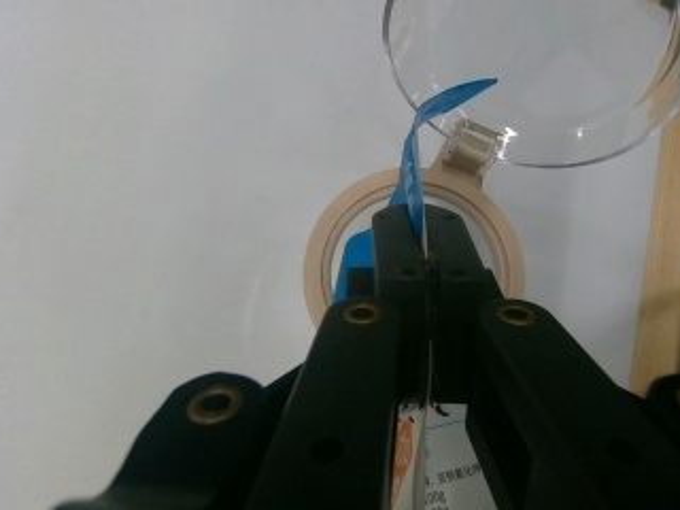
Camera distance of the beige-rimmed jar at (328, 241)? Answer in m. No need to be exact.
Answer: About 0.17 m
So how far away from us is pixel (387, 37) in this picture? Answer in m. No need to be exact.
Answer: About 0.13 m
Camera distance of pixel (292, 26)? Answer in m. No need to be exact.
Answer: About 0.28 m
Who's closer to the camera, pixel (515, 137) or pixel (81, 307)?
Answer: Pixel (515, 137)
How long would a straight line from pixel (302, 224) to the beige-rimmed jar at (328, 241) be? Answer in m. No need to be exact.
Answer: About 0.10 m
